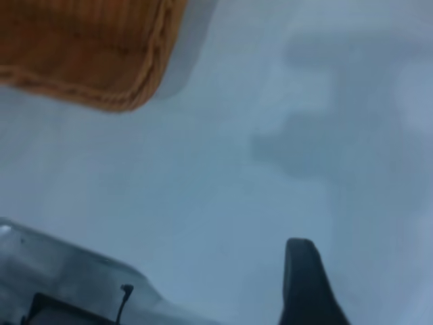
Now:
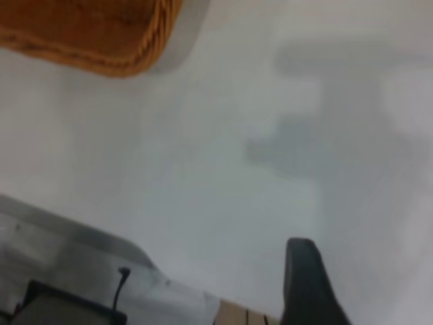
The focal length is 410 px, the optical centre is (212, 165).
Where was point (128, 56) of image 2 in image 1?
[124, 92]
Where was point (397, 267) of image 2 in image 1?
[398, 292]
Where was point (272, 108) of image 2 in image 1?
[271, 134]
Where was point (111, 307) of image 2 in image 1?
[114, 320]
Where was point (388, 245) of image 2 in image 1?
[389, 270]
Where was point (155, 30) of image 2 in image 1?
[151, 67]
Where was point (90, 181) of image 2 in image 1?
[90, 205]
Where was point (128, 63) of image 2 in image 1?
[124, 99]
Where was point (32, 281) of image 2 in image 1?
[37, 294]
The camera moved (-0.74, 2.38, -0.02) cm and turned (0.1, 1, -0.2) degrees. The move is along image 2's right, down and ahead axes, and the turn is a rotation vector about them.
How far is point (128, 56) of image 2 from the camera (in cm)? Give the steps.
Same point in image 1: (124, 92)
Lens distortion: small
Without the rotation = (124, 92) rotated by (-0.1, -1, 0.2) degrees = (117, 92)
Parallax in y = 92 - 56 = 36 px
Pixels from centre = 92 - 165 = -73 px
Depth = (focal length · move down - pixels from centre · move ahead) / parallax = (410 · 2.38 - (-73) · (-0.02)) / 36 = (975.8 - 1.46) / 36 = 974.34 / 36 = 27.1 cm
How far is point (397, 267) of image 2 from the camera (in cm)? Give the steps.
Same point in image 1: (398, 292)
Lens distortion: small
Without the rotation = (398, 292) rotated by (-0.1, -1, 0.2) degrees = (389, 292)
Parallax in y = 292 - 267 = 25 px
Pixels from centre = 292 - 165 = 127 px
Depth = (focal length · move down - pixels from centre · move ahead) / parallax = (410 · 2.38 - 127 · (-0.02)) / 25 = (975.8 - (-2.54)) / 25 = 978.34 / 25 = 39.1 cm
